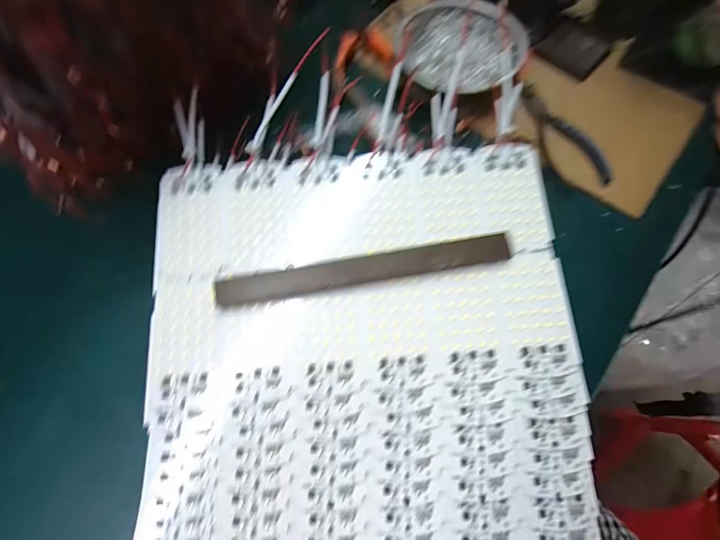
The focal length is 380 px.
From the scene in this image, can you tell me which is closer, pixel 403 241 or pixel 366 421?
pixel 366 421

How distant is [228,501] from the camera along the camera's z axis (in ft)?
0.823

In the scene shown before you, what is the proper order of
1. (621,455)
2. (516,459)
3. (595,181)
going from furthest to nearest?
(621,455), (595,181), (516,459)

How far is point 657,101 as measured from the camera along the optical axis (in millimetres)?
377

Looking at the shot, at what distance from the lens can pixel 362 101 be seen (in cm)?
39.9

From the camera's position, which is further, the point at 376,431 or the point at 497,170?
the point at 497,170

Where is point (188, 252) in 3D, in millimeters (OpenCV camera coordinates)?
(-131, -13, 288)

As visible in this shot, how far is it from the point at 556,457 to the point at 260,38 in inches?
17.74

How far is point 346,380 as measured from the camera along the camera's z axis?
0.261m

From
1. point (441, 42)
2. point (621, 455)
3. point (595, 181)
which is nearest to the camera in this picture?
point (595, 181)

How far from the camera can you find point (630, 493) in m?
0.921

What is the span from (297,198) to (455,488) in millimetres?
237

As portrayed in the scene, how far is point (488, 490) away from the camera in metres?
0.251

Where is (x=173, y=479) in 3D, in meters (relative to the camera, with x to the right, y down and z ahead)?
(-0.125, 0.140, 0.251)

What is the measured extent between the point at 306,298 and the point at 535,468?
0.195 meters

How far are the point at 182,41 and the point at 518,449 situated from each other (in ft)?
1.363

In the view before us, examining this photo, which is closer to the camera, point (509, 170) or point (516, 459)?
point (516, 459)

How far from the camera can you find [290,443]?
0.256m

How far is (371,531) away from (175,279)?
223 millimetres

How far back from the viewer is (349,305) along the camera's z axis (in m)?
0.271

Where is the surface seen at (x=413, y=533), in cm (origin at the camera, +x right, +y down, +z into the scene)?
(3.5, 17.2, 24.6)

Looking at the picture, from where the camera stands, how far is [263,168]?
303 millimetres

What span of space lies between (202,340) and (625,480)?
3.656 feet
